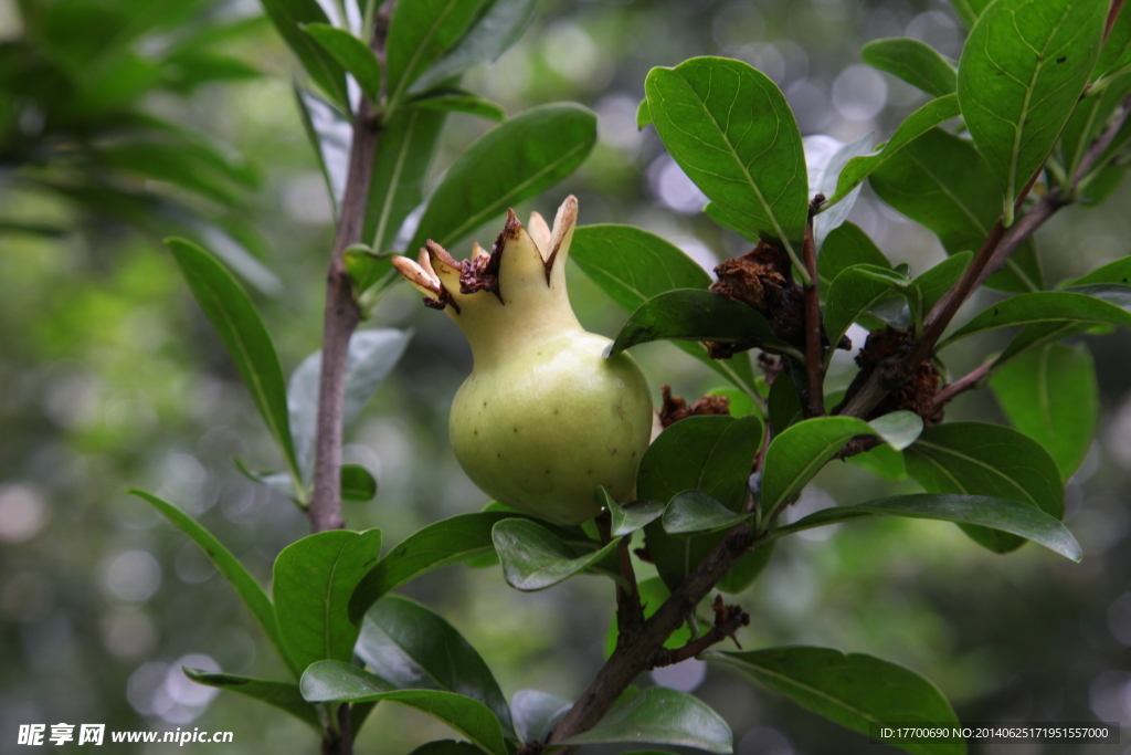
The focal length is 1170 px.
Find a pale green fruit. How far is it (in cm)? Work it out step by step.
Pixel: (536, 376)
Edge pixels: (477, 244), (588, 518)
Span in the image = sqrt((588 - 477)^2 + (518 - 244)^2) = 296 px
Physical span ≈ 6.0 cm
Depth = focal length * physical span / span in the image = 1170 * 6.0 / 296 = 23.7 cm
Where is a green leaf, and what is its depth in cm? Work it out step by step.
Pixel: (957, 514)
Edge pixels: (775, 530), (1070, 532)
Span in the image = sqrt((1070 - 775)^2 + (532 - 530)^2) = 295 px
Physical span ≈ 5.7 cm
Depth = focal length * physical span / span in the image = 1170 * 5.7 / 295 = 22.6 cm
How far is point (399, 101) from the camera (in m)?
0.316
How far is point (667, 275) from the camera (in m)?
0.265
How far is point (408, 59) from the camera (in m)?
0.309
